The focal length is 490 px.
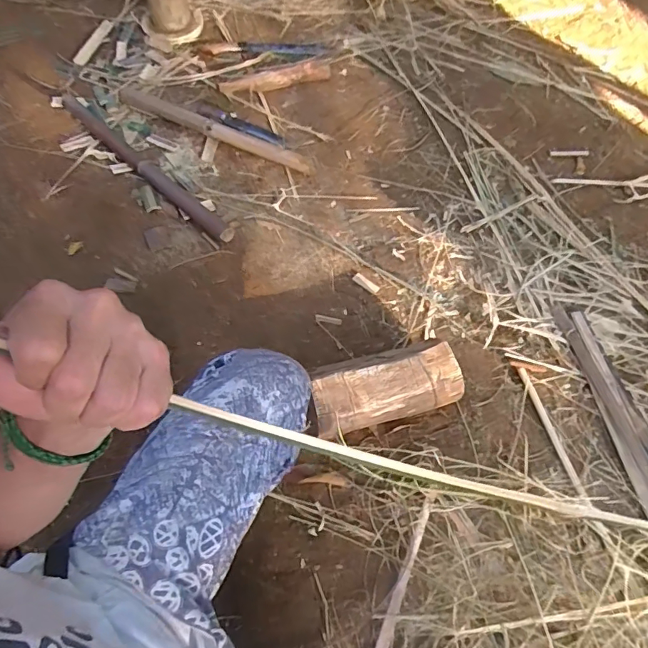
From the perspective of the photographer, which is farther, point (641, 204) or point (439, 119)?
point (439, 119)

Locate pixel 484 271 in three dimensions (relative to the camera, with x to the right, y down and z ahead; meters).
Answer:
(0.385, -0.126, 1.176)

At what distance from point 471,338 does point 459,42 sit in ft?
3.808

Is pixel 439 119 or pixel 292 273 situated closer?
pixel 292 273

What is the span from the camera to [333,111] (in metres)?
1.398

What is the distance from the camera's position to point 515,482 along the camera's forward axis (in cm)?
91.0

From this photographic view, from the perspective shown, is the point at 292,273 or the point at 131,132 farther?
the point at 131,132

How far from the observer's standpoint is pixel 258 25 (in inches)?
66.43

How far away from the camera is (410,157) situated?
1367 millimetres

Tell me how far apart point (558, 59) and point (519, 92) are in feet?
0.799

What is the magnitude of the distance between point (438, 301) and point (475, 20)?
120.7 centimetres

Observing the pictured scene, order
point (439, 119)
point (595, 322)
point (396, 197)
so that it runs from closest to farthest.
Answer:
point (595, 322), point (396, 197), point (439, 119)

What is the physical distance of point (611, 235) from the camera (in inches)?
49.84

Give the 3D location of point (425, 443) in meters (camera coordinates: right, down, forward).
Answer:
(0.196, 0.231, 0.936)

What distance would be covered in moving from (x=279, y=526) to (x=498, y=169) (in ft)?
3.572

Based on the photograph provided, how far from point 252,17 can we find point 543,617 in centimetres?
185.2

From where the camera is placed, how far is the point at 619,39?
1.763 m

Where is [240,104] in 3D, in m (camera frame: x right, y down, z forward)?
(-0.241, -0.633, 1.418)

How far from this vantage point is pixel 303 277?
112.5 centimetres

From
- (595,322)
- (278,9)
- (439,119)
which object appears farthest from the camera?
(278,9)

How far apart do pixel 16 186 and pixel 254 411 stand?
1.035 m

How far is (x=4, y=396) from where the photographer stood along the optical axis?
0.264 m

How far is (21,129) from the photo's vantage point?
4.320 feet
